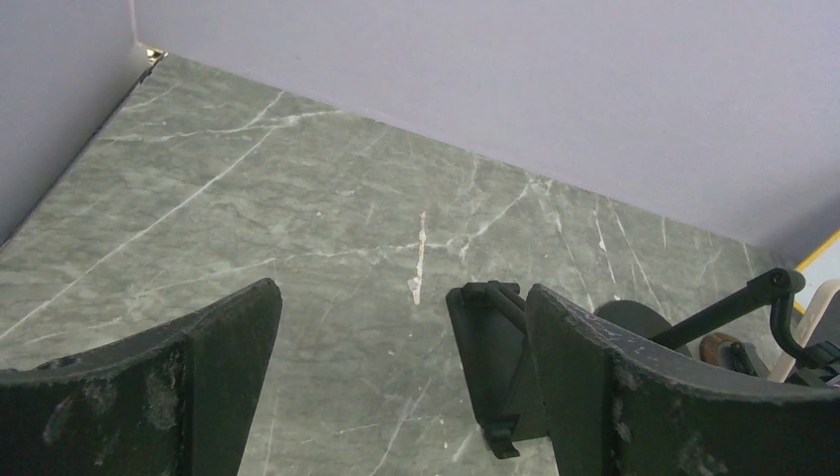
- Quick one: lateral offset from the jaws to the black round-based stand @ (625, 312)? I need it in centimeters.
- right: 20.8 cm
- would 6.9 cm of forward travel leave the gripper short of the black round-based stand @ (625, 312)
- yes
